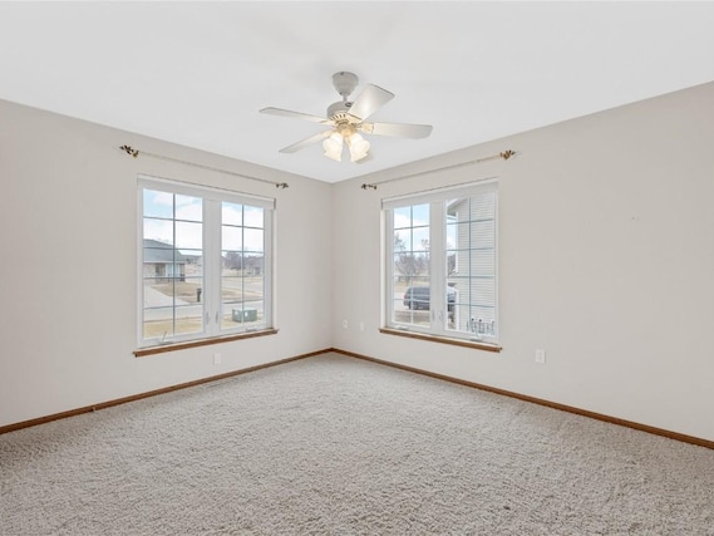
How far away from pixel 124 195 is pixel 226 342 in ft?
5.76

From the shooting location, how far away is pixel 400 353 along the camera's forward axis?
4393 mm

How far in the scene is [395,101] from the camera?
270cm

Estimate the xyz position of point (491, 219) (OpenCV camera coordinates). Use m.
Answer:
(1.34, -0.49, 3.67)

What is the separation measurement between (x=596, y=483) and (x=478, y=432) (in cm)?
80

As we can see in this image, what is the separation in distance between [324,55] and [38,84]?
1992 millimetres

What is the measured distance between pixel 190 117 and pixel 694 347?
13.5 ft

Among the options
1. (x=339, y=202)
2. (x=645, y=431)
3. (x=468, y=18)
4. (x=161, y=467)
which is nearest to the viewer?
(x=468, y=18)

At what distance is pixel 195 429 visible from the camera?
2.77 meters

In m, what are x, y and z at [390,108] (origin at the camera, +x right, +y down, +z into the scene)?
(0.26, -1.22, 2.83)

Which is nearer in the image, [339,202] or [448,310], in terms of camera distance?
[448,310]

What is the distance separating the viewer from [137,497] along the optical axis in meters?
1.98

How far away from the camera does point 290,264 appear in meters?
4.69

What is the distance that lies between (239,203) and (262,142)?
92 cm

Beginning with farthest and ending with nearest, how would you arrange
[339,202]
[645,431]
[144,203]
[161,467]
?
[339,202], [144,203], [645,431], [161,467]

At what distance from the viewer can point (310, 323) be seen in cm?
494

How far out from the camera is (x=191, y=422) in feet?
9.54

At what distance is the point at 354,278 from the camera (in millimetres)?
4915

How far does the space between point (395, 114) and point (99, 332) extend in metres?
3.06

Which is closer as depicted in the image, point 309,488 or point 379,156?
point 309,488

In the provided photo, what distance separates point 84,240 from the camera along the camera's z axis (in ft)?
10.1

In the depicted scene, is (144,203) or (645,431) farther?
(144,203)

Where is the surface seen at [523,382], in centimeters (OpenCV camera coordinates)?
(153, 104, 336)
